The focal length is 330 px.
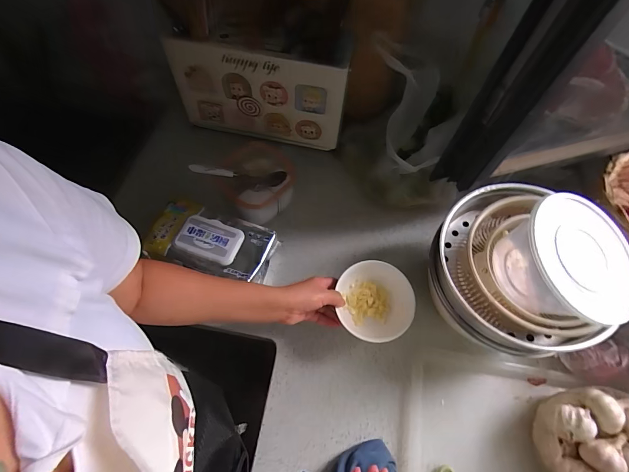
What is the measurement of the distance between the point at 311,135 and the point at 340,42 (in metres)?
0.210

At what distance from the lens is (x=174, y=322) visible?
426mm

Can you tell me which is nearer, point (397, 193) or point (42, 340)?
point (42, 340)

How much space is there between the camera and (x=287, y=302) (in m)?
0.458

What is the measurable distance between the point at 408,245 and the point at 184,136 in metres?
0.612

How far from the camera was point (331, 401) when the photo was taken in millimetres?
549

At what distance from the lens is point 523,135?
1.586 feet

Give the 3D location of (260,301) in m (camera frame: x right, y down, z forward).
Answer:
(-0.073, 0.089, 0.449)

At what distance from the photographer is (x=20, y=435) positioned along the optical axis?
7.02 inches

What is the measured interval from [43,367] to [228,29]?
0.620m

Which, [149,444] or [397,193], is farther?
[397,193]

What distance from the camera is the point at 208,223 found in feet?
1.951

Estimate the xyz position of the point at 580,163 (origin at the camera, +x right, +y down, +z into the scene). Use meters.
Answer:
(0.534, -0.145, 0.664)

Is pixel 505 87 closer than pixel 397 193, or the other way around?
pixel 505 87

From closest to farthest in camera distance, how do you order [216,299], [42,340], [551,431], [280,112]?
[42,340]
[216,299]
[551,431]
[280,112]

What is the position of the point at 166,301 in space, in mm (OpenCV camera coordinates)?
(-184, 82, 410)

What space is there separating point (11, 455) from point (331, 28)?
0.594 meters

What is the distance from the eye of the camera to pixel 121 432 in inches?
9.06

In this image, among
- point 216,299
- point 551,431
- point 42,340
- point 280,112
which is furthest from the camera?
point 280,112

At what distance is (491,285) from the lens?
46.6 centimetres

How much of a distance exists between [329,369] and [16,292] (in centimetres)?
46.9

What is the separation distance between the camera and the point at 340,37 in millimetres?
530

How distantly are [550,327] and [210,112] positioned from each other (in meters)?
0.727
